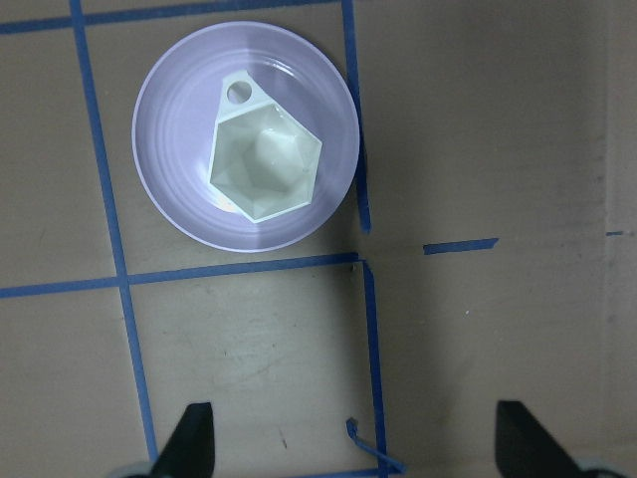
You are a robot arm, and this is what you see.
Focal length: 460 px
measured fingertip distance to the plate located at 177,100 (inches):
13.6
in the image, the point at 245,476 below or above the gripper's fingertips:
below
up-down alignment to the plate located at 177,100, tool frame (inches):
up by 6.2
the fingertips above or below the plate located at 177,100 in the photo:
below
